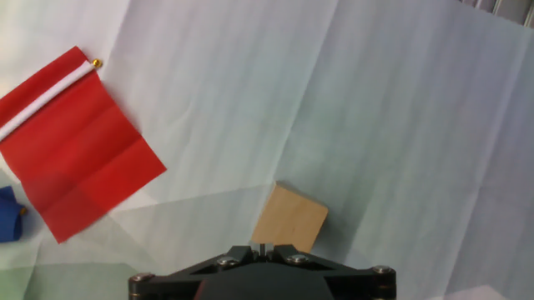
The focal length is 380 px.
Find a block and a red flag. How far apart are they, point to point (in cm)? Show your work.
Block: pixel (294, 216), depth ≈ 36.9 cm
Red flag: pixel (80, 157), depth ≈ 42.1 cm
Difference in the image plane ≈ 24.1 cm
Depth difference = 42.1 - 36.9 = 5.2 cm
Straight-line distance = √(difference in the image plane² + depth difference²) = √(24.1² + 5.2²) = 24.7 cm
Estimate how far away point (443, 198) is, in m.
0.428
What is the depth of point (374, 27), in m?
0.428
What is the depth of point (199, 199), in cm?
42.5
